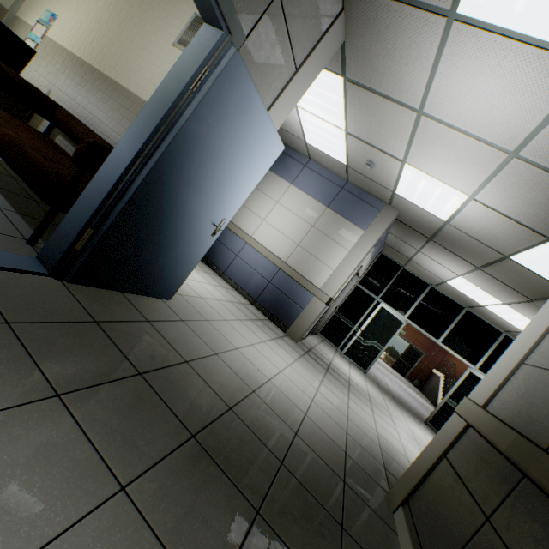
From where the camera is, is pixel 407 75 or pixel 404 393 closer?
pixel 407 75

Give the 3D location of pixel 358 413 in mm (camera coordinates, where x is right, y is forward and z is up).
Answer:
(1247, 4094, -2079)

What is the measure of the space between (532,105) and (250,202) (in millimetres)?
4883

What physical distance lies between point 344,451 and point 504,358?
1682mm

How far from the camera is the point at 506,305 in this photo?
19.3 ft

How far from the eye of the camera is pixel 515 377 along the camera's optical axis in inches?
84.8

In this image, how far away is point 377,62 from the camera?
2795 millimetres

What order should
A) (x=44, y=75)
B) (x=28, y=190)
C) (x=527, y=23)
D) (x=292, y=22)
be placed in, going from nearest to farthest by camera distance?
(x=527, y=23) → (x=292, y=22) → (x=28, y=190) → (x=44, y=75)

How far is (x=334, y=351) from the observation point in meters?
7.96

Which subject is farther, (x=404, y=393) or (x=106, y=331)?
(x=404, y=393)

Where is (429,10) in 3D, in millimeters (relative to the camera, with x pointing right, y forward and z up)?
(1189, 2107, 2025)

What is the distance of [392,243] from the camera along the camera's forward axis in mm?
7242

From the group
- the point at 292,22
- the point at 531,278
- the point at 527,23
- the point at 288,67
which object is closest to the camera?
the point at 527,23

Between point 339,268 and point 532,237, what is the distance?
2.84m

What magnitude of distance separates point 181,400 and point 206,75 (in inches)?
85.5

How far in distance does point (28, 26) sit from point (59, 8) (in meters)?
0.59

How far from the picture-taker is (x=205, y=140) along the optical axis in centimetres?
211

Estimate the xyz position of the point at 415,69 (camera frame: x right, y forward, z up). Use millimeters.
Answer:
(1326, 2580, 1931)

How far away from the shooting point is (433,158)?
3.45m

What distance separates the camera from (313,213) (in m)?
5.85

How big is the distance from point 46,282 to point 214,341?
1.50 meters

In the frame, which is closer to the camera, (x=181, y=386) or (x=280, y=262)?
(x=181, y=386)

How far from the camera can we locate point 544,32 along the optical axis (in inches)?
69.8
